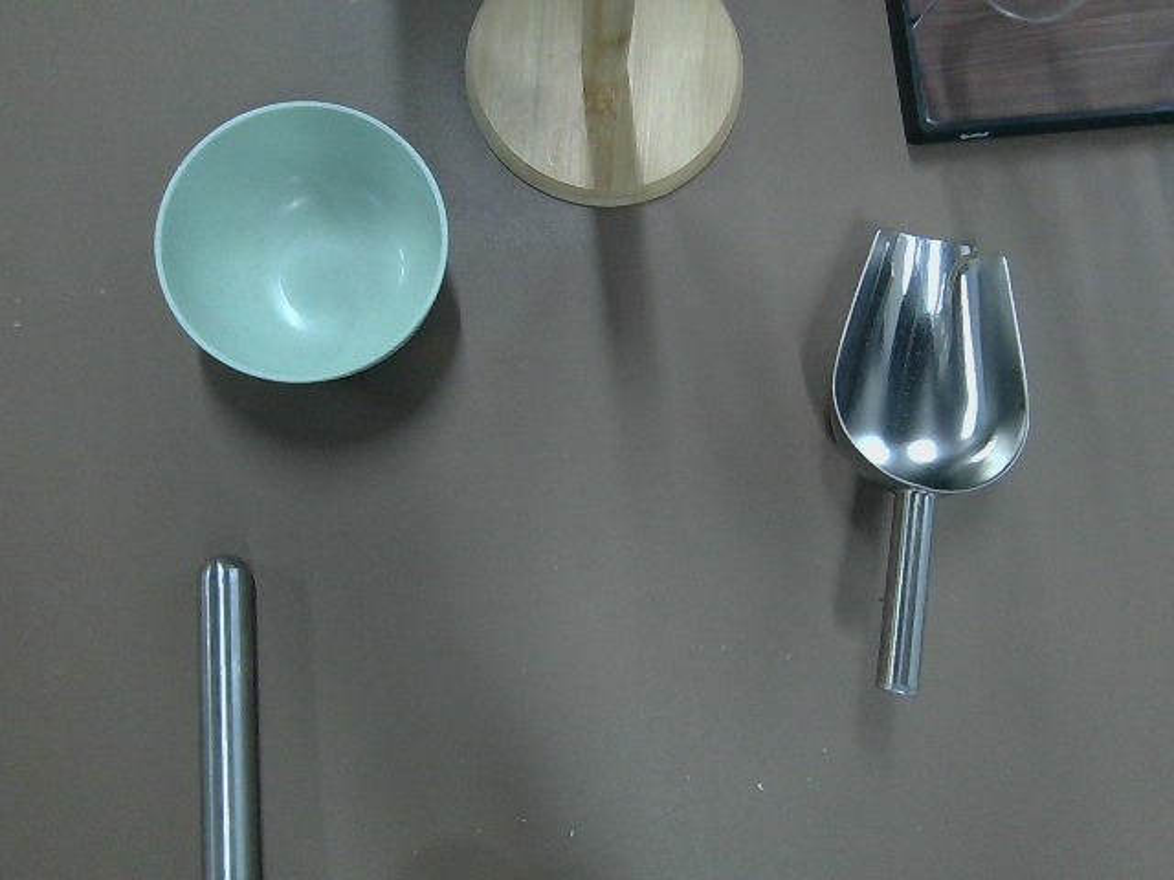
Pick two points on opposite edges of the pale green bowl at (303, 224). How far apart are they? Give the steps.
Real size ≈ 13.3 cm
Edge pixels: (155, 242), (446, 242)
Size in the image = 446 - 155 = 291 px
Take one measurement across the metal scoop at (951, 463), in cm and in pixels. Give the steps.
Real size ≈ 7.5 cm
Edge pixels: (857, 463), (1013, 463)
Size in the image = 1013 - 857 = 156 px
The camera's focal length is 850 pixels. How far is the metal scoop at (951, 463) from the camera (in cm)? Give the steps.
Depth = focal length × real size / size in the image = 850 × 7.5 / 156 = 40.9 cm
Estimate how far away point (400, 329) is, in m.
0.41
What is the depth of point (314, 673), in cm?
42.6
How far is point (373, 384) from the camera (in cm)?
44.3
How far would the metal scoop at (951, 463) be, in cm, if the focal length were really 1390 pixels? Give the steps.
Depth = focal length × real size / size in the image = 1390 × 7.5 / 156 = 66.8 cm
